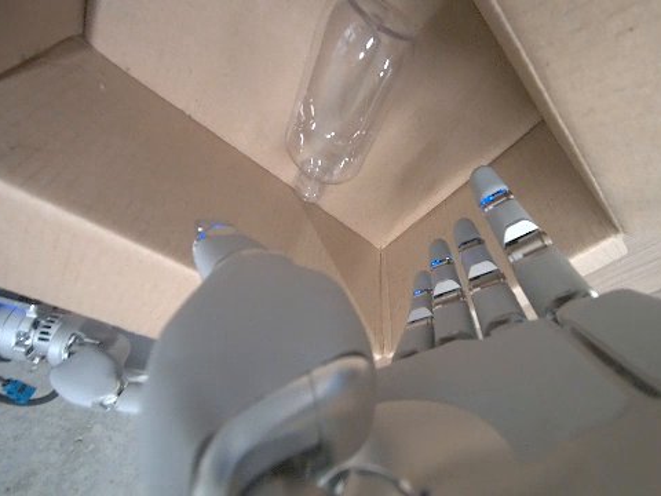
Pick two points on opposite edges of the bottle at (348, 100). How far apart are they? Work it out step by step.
Real span ≈ 6.2 cm
Edges: (308, 85), (383, 114)
Span in pixels = sqrt((383 - 308)^2 + (114 - 85)^2) = 80 px
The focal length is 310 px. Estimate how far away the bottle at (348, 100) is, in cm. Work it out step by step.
Distance = focal length * real span / span in pixels = 310 * 6.2 / 80 = 24.0 cm
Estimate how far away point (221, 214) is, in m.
0.24
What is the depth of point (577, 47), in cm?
10.3
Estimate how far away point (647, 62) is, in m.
0.10
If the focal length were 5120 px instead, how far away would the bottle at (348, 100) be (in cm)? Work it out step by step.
Distance = focal length * real span / span in pixels = 5120 * 6.2 / 80 = 396.8 cm
